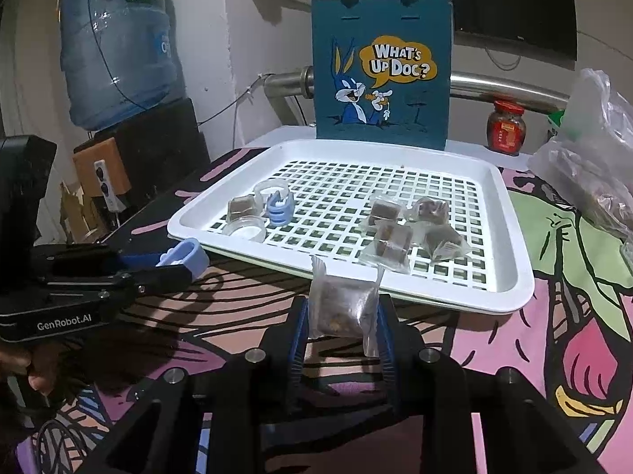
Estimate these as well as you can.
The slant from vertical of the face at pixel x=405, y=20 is 5°.
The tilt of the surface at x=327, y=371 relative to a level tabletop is 0°.
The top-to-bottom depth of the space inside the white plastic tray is 0.027 m.
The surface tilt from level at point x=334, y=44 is 88°.
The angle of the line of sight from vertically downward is 53°.
